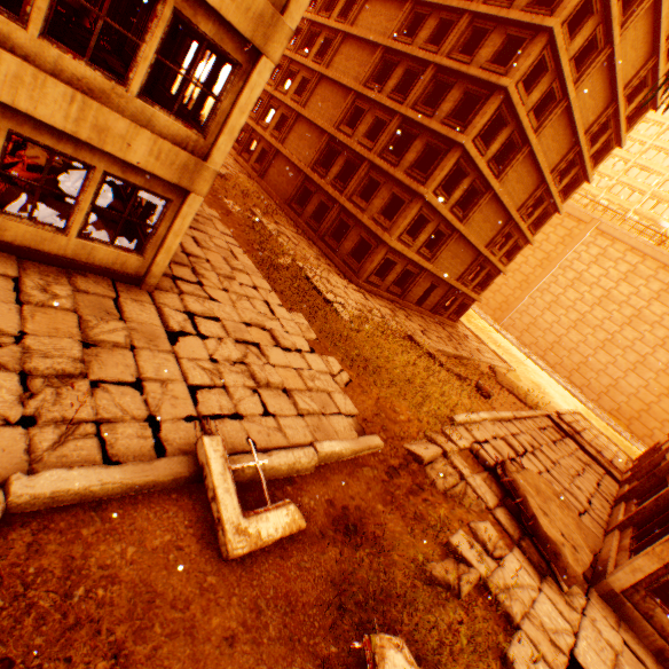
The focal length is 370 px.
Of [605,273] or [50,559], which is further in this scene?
[605,273]

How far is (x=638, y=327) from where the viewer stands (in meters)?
44.4

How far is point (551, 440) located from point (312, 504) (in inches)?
653

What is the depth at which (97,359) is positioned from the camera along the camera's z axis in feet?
20.8

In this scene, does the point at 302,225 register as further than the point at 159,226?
Yes

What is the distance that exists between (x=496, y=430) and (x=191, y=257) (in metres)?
12.9

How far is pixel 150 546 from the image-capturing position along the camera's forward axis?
4668 millimetres

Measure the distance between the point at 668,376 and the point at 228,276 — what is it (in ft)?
170

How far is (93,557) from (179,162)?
22.2 feet

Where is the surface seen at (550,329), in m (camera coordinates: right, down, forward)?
(29.65, -0.77, 50.34)

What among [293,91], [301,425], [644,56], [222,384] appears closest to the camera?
[222,384]

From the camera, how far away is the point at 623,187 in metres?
55.0

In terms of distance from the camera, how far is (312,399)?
30.9 feet

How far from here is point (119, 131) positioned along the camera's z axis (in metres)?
6.46

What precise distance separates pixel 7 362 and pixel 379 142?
73.3 feet

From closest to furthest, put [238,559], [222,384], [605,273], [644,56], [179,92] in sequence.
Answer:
[238,559] → [222,384] → [179,92] → [644,56] → [605,273]

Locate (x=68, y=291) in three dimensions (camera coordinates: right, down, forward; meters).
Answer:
(-5.17, -0.84, 7.09)

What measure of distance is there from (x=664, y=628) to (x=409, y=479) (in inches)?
251

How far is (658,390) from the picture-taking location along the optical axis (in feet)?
140

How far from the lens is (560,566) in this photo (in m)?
8.37

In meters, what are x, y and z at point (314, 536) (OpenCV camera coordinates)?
(-0.35, 3.56, 6.55)

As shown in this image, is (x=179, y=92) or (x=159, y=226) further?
(x=179, y=92)

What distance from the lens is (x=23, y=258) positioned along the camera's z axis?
7134 millimetres
